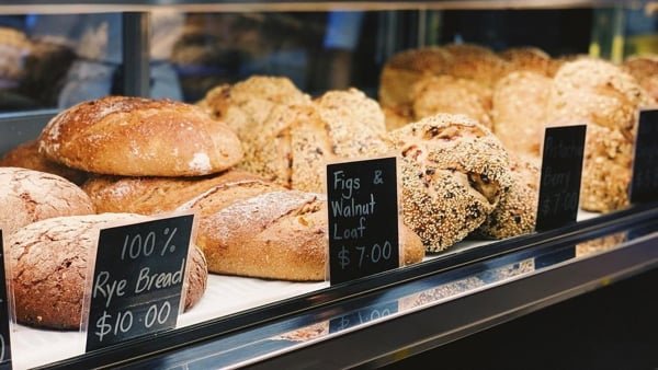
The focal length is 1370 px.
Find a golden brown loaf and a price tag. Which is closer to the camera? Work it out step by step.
Golden brown loaf: at (272, 233), depth ≈ 132.2 cm
Price tag: at (137, 279), depth ≈ 112.1 cm
Compare the depths: 112.1 < 132.2
Closer: price tag
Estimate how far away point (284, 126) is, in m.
1.573
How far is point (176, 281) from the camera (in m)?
1.148
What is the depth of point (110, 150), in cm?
138.2
